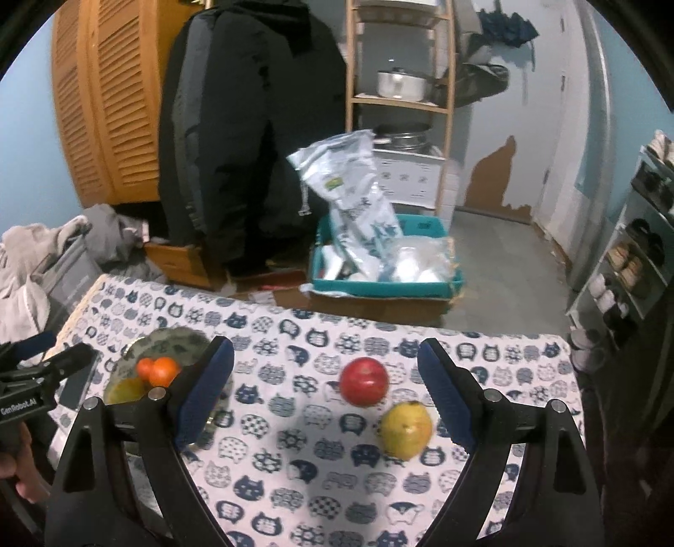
Q: If I drew a straight line from the teal bin seen at x=378, y=285 to the bowl seen at x=169, y=341, how long would it be?
Options: 106 centimeters | 29 centimeters | 45 centimeters | 69 centimeters
A: 45 centimeters
Q: Quick sanity check: the pear seen at x=124, y=390 more than 20 centimeters out from the camera?
Options: Yes | No
A: Yes
Q: Report the point-to-point distance between the apple seen at x=363, y=381 and the cloth seen at x=295, y=463.
Options: 22 centimeters | 15 centimeters | 47 centimeters | 32 centimeters
A: 15 centimeters
Q: Between the bowl seen at x=169, y=341 and the cloth seen at x=295, y=463, which is further from where the shot was taken?
Options: the bowl | the cloth
A: the bowl
Q: Find the distance between the spot at x=281, y=355 and the camera.
Options: 81 centimeters | 38 centimeters
A: 38 centimeters
